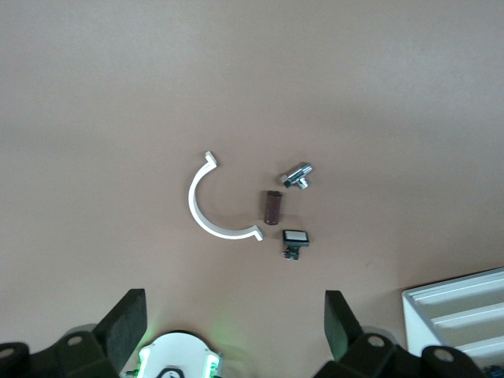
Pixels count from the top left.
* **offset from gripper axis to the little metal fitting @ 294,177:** Right: 8 centimeters / up: 5 centimeters.
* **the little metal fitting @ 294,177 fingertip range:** 41 centimeters.
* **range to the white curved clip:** 60 centimeters.
